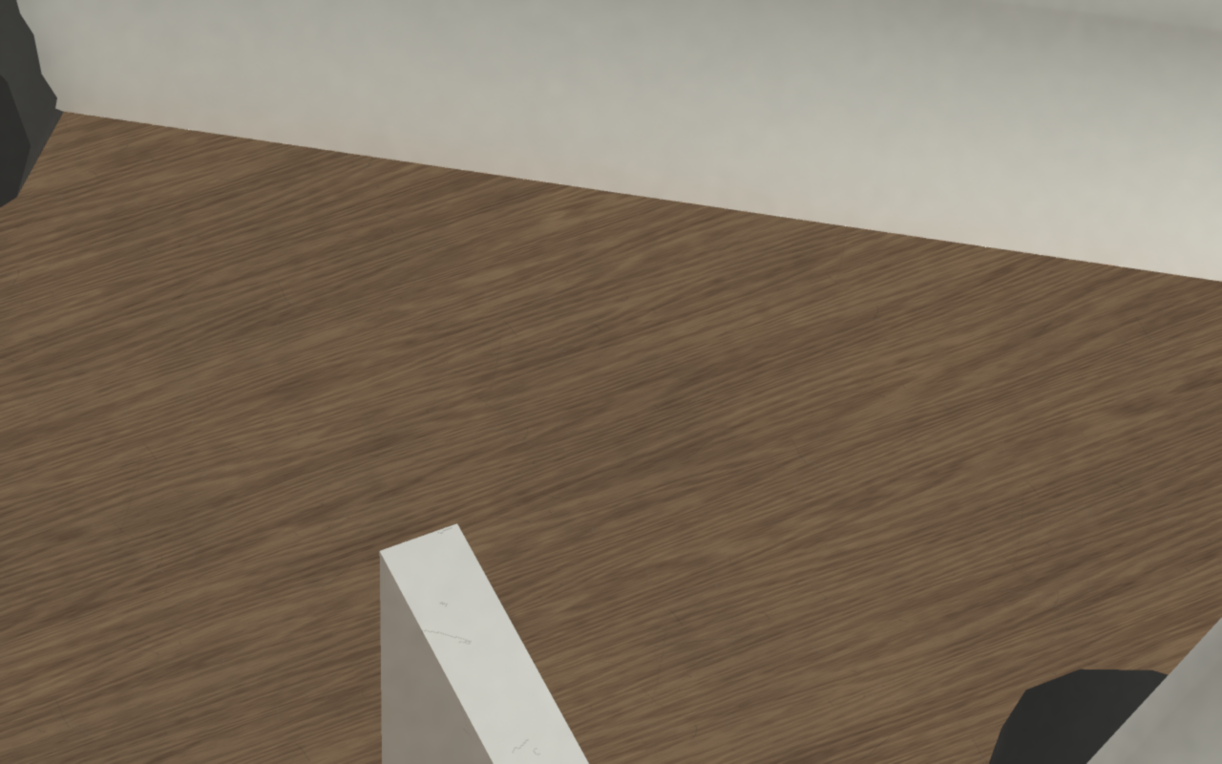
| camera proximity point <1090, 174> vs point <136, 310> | point <1090, 174> |
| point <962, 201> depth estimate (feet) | 3.3 |
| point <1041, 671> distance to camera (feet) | 7.5 |
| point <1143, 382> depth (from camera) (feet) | 7.9 |
